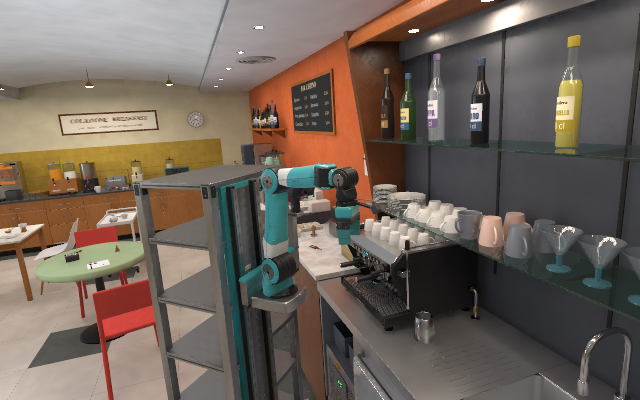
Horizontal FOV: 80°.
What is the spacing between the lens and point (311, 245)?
2719 millimetres

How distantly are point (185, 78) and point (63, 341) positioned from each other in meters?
4.20

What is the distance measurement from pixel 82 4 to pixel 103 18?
0.33m

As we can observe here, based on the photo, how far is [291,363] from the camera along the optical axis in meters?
1.95

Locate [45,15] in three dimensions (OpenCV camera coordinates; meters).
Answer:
(-2.080, -1.398, 2.887)

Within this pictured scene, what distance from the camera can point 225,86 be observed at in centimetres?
627.9

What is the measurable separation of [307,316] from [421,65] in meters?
1.71

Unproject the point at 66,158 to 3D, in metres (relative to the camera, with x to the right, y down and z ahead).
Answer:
(-4.442, -0.727, 6.678)

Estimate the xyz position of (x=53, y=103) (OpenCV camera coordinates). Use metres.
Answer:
(-4.528, -1.640, 6.474)

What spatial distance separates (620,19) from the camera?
1093 millimetres

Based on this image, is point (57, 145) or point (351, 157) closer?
point (351, 157)

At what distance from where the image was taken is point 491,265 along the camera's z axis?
1706mm

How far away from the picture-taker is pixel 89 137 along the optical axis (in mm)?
6736

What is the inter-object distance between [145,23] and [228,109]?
4455 mm

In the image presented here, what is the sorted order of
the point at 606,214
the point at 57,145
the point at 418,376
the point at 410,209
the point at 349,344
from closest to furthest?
the point at 606,214 < the point at 418,376 < the point at 410,209 < the point at 349,344 < the point at 57,145

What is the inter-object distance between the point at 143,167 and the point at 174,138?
78.2 centimetres

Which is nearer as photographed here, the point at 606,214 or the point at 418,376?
the point at 606,214

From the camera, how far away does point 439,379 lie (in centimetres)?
133.7

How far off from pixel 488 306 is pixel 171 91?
681.3 centimetres

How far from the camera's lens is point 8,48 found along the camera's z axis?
12.876 ft

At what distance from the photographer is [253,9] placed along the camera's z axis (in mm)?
2122

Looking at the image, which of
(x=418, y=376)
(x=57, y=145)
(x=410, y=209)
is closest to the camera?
(x=418, y=376)

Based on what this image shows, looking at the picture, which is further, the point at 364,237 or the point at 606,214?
the point at 364,237
